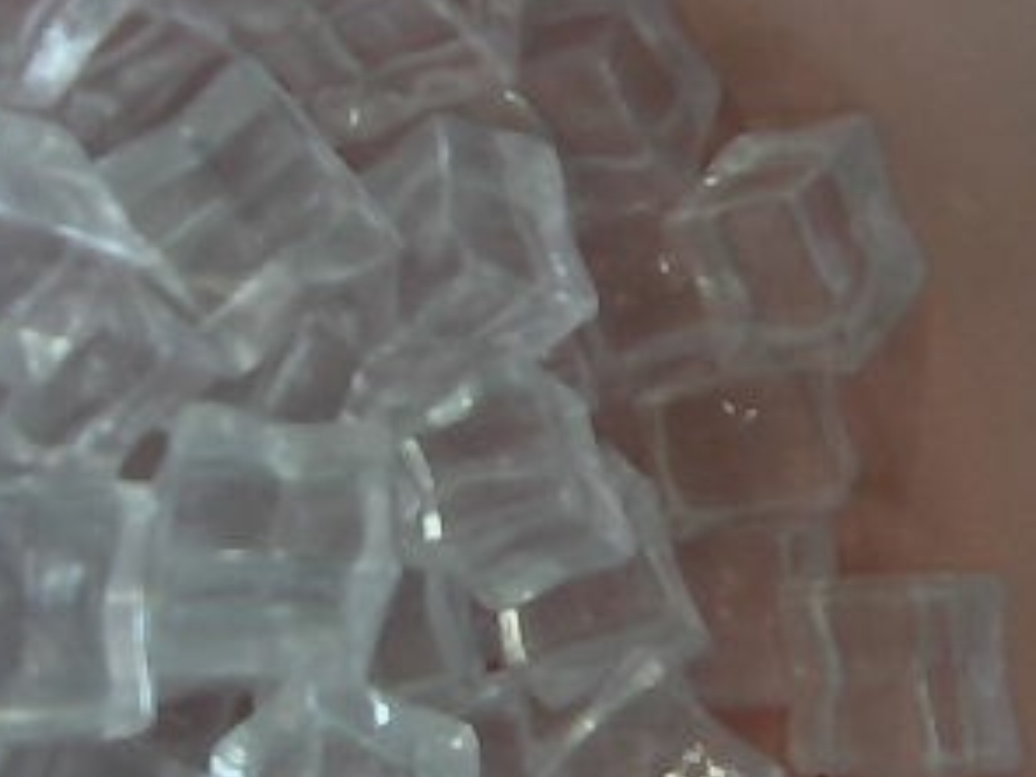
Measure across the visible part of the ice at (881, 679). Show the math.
Physical size ~ 2.6 cm
Opposite edges: (793, 682), (1007, 675)
Apparent size = sqrt((1007 - 793)**2 + (682 - 675)**2) = 214 px
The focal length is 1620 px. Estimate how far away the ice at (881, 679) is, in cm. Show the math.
Distance = focal length * physical size / apparent size = 1620 * 2.6 / 214 = 19.7 cm
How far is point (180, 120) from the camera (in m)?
0.175
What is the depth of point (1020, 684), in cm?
20.0
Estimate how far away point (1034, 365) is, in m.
0.194
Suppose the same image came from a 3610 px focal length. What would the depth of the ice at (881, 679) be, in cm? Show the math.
Distance = focal length * physical size / apparent size = 3610 * 2.6 / 214 = 43.9 cm
